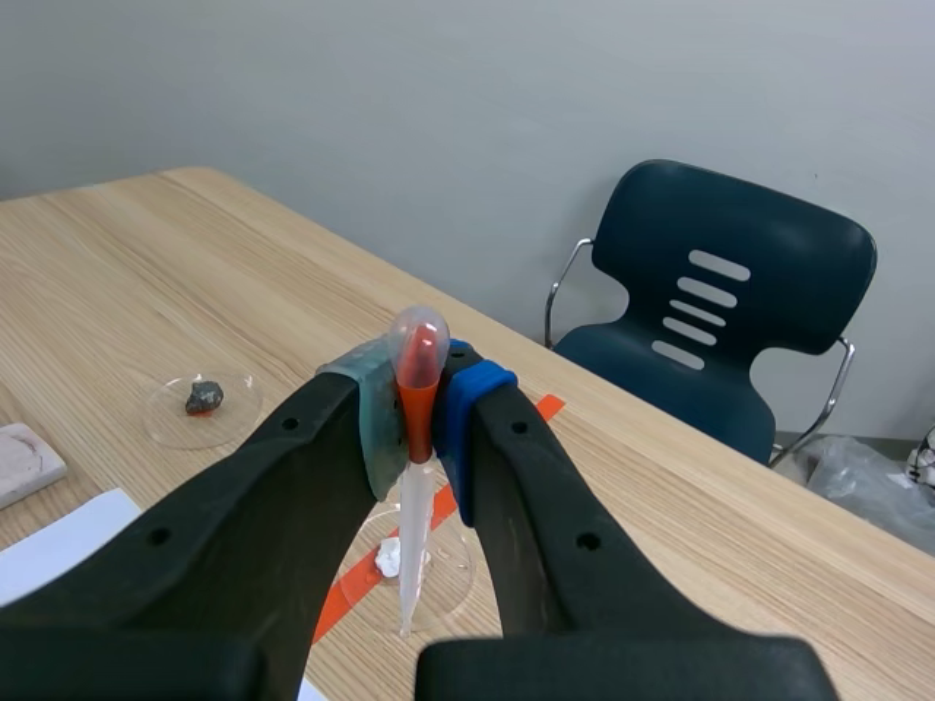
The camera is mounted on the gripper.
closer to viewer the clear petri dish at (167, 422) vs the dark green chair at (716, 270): the clear petri dish
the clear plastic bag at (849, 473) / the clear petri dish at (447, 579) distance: 143.0 cm
